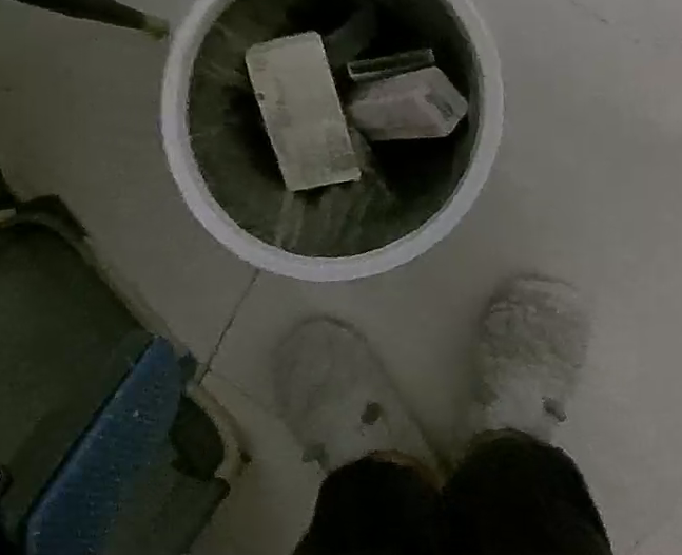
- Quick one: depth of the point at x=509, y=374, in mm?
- 679 mm
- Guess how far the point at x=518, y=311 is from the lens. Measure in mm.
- 685 mm
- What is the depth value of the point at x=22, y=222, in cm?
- 73 cm
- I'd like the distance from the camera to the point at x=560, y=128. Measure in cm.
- 66 cm
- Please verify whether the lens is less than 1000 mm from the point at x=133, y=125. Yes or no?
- yes
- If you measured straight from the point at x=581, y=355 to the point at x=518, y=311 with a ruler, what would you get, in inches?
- 4 in
